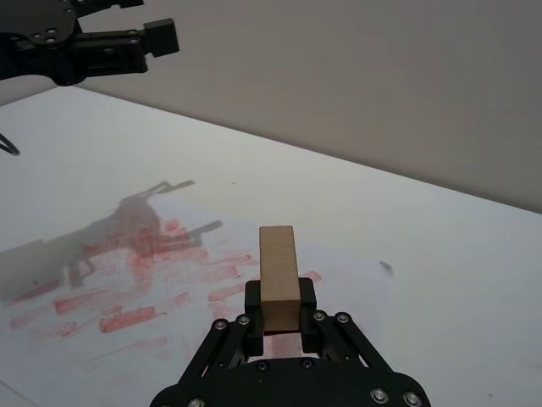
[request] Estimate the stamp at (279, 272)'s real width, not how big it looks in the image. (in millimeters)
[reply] About 18 millimeters.
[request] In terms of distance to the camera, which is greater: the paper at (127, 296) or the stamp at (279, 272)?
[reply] The paper is further away.
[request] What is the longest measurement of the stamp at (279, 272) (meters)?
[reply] 0.05 meters or so.
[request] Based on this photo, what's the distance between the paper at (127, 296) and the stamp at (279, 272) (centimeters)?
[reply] roughly 19 centimeters
